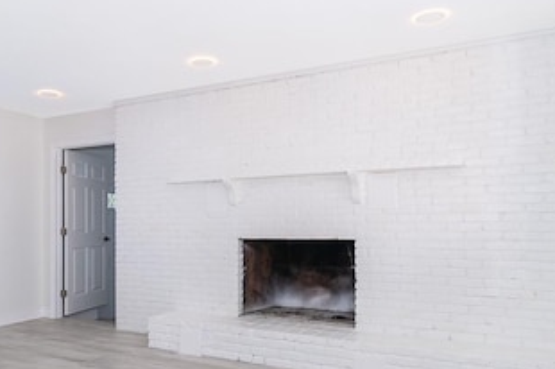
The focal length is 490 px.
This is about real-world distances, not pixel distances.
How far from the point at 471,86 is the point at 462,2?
85 centimetres

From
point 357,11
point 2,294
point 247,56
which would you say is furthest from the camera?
point 2,294

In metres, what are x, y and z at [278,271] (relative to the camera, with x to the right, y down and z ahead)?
(-0.02, 0.89, 4.95)

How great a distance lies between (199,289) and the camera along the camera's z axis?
4.74m

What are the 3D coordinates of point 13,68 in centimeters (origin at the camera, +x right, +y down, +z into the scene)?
(-232, -101, 405)

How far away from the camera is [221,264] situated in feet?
15.4

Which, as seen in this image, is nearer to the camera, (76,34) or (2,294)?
(76,34)

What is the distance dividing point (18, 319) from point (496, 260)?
504 cm

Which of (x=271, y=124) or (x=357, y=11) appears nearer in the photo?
(x=357, y=11)

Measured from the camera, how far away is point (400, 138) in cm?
407

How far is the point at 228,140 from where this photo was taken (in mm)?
4674

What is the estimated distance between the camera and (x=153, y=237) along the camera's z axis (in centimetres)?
498

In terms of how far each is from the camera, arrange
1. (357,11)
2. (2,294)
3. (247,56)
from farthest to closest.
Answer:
(2,294), (247,56), (357,11)

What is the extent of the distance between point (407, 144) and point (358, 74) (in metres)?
0.72

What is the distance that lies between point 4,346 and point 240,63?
3.41 m

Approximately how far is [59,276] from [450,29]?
16.3ft

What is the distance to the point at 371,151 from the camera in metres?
4.14

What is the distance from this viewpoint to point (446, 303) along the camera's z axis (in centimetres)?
388

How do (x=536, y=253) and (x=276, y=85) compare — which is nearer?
(x=536, y=253)

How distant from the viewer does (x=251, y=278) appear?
4.77 meters

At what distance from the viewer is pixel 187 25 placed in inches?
132

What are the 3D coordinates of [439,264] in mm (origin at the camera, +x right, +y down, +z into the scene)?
(1208, 625, 3930)

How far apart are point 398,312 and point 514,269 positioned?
2.88ft
